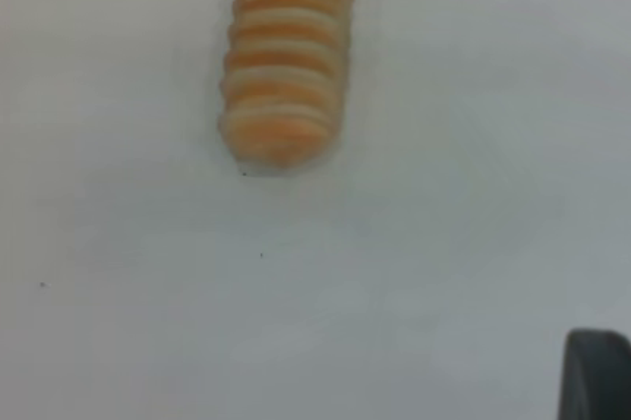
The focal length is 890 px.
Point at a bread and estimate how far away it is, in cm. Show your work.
Pixel: (286, 63)
Edges: (228, 36), (347, 50)
Size in the image = sqrt((347 - 228)^2 + (50 - 36)^2) = 120 px
Physical size: about 6.2 cm
Depth = focal length * physical size / size in the image = 890 * 6.2 / 120 = 46.0 cm
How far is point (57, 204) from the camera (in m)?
0.45
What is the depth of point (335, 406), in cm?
41.2
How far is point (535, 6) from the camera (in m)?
0.51
